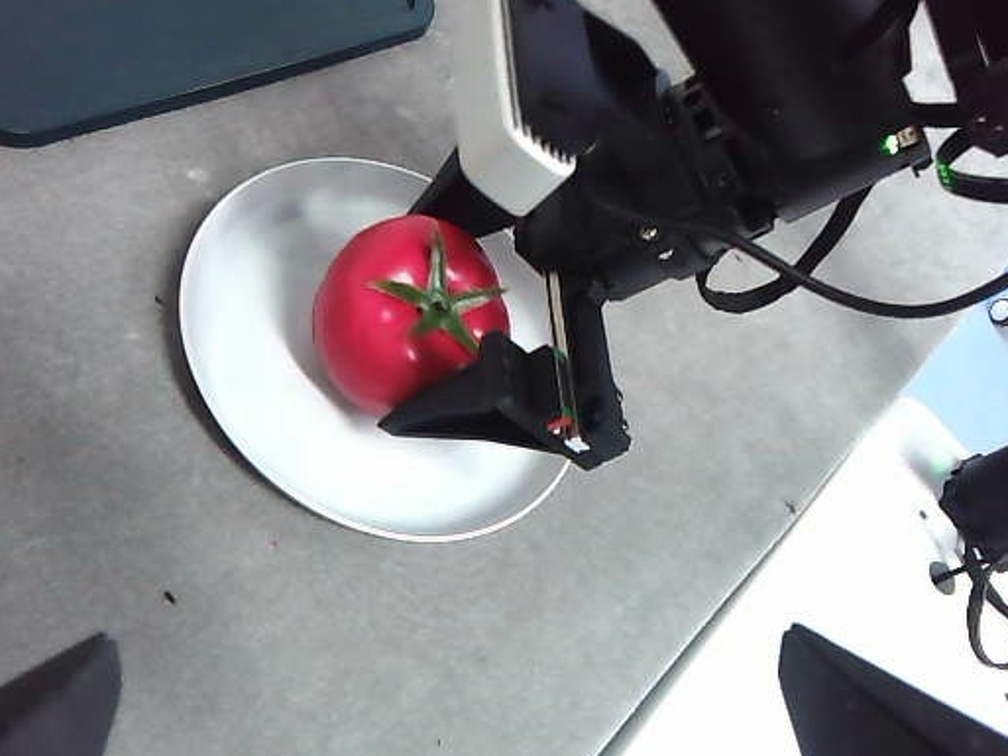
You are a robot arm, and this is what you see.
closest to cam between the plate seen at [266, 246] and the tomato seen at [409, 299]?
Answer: the tomato
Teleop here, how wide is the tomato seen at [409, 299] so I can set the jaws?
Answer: 78 millimeters
